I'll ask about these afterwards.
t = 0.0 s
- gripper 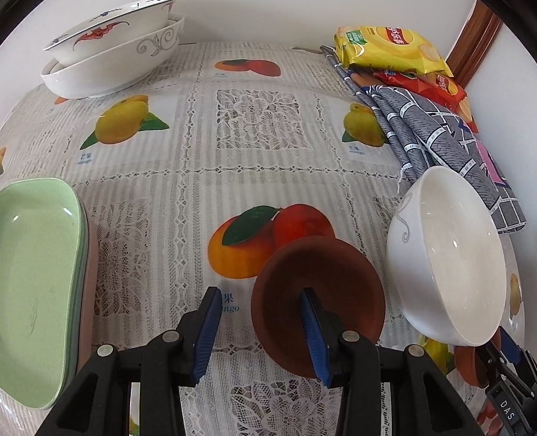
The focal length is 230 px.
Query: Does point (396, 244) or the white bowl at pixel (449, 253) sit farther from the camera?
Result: The white bowl at pixel (449, 253)
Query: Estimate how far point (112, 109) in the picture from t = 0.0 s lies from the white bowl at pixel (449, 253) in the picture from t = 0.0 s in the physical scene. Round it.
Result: Approx. 13 in
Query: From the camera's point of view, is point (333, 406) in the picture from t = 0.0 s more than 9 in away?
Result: No
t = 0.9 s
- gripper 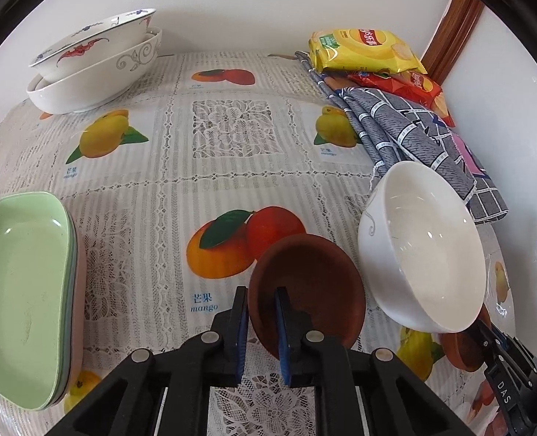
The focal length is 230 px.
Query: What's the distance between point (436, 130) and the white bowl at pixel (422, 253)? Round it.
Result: Approx. 8 in
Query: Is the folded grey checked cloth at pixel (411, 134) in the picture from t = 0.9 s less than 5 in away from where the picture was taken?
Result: No
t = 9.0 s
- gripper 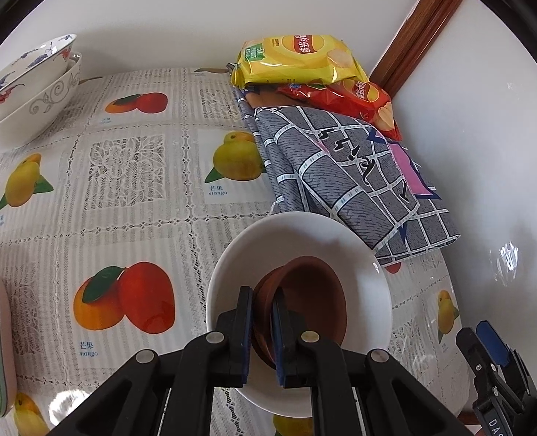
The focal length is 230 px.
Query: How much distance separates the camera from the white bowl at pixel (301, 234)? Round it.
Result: Approx. 6 in
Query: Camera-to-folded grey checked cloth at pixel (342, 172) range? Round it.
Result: Approx. 7 in
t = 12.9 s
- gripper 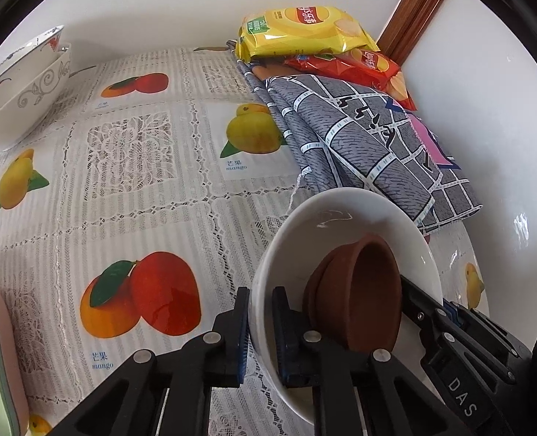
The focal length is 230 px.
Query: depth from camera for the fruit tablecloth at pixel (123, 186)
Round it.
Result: Approx. 6 in
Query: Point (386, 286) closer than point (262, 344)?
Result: No
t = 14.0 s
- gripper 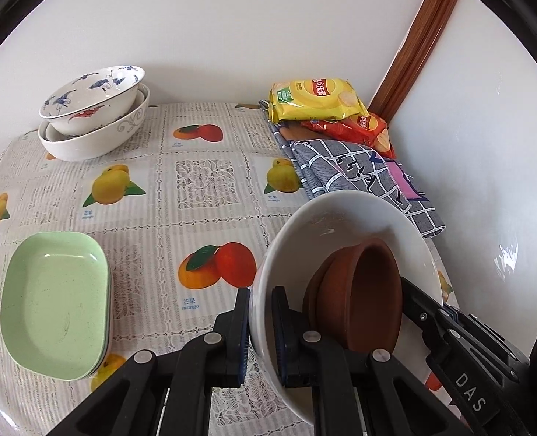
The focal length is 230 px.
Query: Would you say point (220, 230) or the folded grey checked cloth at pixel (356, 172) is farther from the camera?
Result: The folded grey checked cloth at pixel (356, 172)
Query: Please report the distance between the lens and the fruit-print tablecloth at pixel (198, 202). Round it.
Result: Approx. 11 in
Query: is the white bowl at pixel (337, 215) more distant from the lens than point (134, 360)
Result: Yes
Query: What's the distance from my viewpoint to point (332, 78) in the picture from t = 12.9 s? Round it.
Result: Approx. 11 in
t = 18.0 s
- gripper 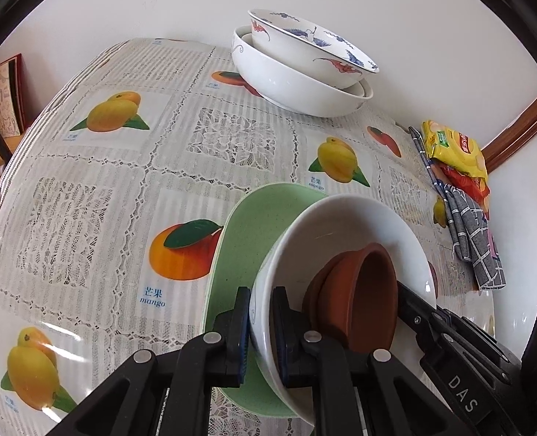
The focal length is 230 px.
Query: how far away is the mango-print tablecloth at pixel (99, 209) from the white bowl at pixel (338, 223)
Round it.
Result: Approx. 6 in
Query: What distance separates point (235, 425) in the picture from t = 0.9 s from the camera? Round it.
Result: Approx. 4 in
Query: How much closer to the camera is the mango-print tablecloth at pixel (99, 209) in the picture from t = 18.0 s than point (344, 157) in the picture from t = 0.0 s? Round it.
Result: 2 in
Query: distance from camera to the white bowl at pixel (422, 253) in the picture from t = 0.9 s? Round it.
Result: Approx. 6 in
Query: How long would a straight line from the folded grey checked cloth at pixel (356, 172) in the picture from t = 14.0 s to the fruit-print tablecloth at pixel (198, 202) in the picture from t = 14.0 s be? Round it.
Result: Approx. 10 in
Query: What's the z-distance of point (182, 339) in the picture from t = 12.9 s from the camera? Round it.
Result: Approx. 4 in
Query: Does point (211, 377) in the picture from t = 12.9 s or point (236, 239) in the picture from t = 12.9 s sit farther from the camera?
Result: Point (236, 239) in the picture from t = 12.9 s
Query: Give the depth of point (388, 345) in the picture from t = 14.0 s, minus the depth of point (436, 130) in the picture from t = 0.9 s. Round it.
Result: -5 in
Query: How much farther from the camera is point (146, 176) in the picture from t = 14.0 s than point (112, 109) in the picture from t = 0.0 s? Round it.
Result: 4 in
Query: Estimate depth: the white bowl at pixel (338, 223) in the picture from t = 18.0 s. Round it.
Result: Approx. 5 in
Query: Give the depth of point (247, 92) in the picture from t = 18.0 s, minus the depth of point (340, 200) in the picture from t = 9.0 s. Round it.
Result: 4 in
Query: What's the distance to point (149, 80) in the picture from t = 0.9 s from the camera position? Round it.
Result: Approx. 9 in
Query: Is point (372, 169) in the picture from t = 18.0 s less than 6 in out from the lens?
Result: No
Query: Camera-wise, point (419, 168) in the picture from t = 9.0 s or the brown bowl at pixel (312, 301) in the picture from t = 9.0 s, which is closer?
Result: The brown bowl at pixel (312, 301) in the picture from t = 9.0 s
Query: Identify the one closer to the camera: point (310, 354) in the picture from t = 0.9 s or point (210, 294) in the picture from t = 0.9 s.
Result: Point (310, 354) in the picture from t = 0.9 s
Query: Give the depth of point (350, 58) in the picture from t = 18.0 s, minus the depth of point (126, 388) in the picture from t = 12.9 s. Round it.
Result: 9 in
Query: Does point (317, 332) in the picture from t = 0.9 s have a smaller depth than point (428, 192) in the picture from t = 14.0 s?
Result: Yes
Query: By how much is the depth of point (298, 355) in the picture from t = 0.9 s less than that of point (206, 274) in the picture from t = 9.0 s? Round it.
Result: 4 in
